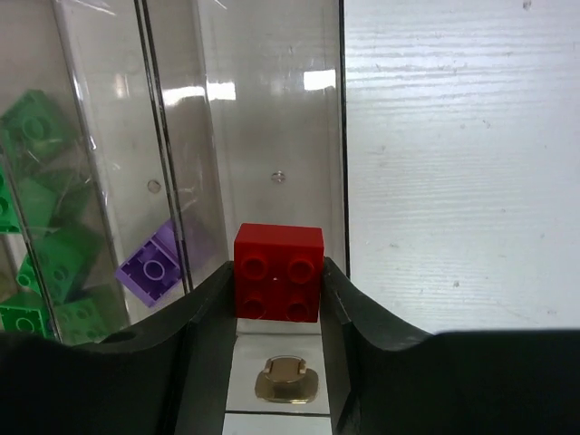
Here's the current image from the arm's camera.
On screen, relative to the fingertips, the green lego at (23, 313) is lower.
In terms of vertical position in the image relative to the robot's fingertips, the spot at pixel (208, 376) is further down.
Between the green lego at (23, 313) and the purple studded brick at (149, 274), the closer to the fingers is the purple studded brick.
